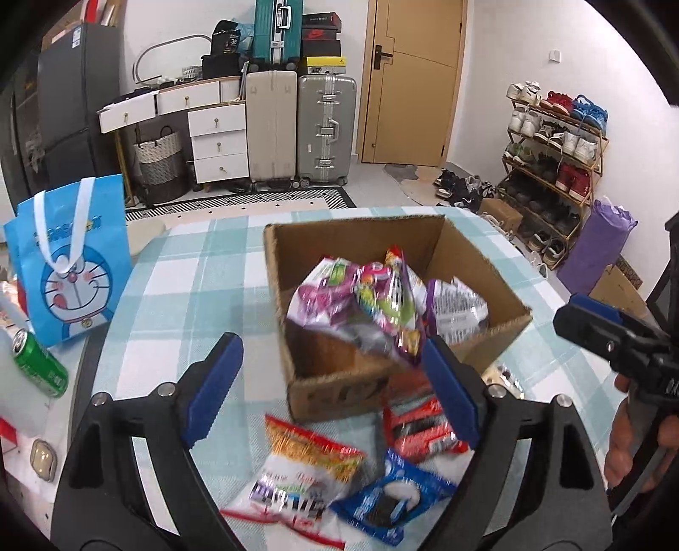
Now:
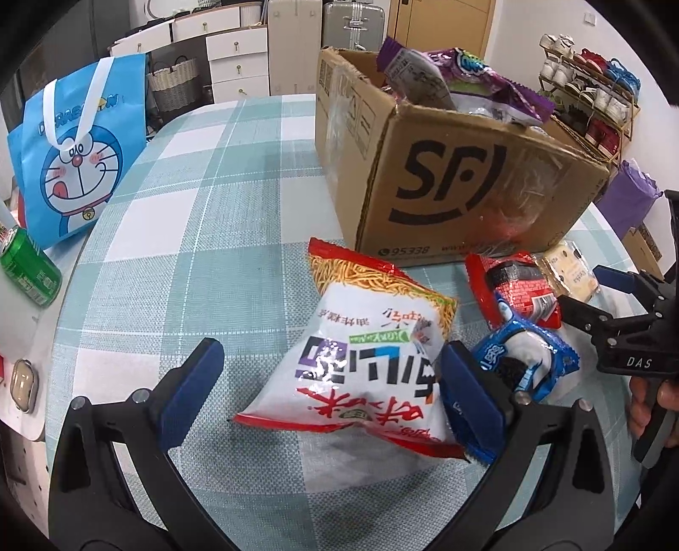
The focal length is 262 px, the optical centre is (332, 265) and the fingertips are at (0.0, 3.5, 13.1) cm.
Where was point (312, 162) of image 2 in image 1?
[269, 315]
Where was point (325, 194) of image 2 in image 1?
[278, 354]
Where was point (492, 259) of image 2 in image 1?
[399, 415]
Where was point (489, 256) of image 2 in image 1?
[403, 407]
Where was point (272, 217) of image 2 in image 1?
[238, 379]
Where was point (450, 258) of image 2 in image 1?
[372, 408]
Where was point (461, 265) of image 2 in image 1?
[380, 413]
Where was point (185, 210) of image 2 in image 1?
[173, 363]
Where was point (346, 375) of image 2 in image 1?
[272, 503]
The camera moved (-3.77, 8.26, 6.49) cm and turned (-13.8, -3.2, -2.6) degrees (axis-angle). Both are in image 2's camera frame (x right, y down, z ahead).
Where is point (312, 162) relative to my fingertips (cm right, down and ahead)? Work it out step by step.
Match in image 1: (269, 315)
Lens distortion: too large to triangulate
Depth by eye ≈ 23.3 cm
Right of the camera ≈ -1.8 cm
Down from the camera ≈ -9.8 cm
From the fingertips = (right, down, depth) - fingertips = (-1.8, -9.8, 23.3) - (0.0, 3.5, 13.1) = (-1.8, -13.3, 10.2) cm
Between the fingers? no
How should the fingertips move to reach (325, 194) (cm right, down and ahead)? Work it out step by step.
Match in image 1: (278, 354)
Lens distortion: too large to triangulate
Depth by eye ≈ 20.4 cm
Right of the camera ≈ -0.5 cm
Down from the camera ≈ -5.7 cm
From the fingertips = (right, down, depth) - fingertips = (-0.5, -5.7, 20.4) - (0.0, 3.5, 13.1) = (-0.5, -9.2, 7.3) cm
Between the fingers? no
